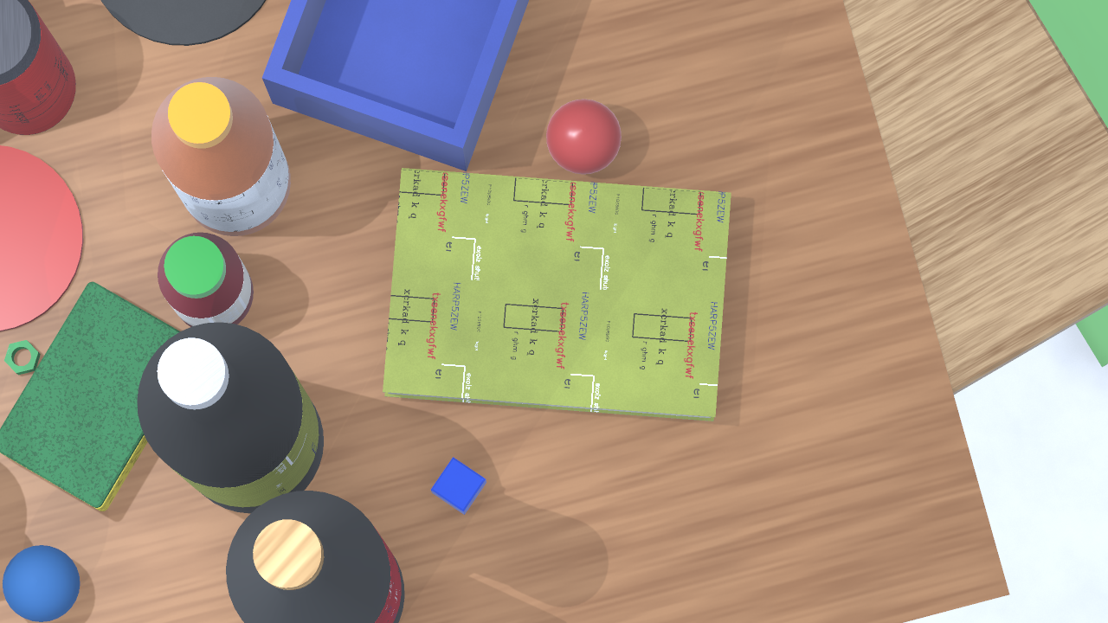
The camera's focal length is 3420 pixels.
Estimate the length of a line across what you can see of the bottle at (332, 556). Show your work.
Physical size ≈ 8.2 cm
Edges: (228, 556), (394, 556)
Size in pixels = 394 - 228 = 166 px
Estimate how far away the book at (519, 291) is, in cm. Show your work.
Physical size ≈ 17.4 cm
Edges: (392, 282), (722, 306)
Size in pixels = √((722 - 392)² + (306 - 282)²) = 331 px
Depth = focal length × physical size / size in pixels = 3420 × 17.4 / 331 = 179.8 cm
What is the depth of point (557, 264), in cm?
179.8
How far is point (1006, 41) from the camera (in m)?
1.84
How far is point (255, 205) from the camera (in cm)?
175.8
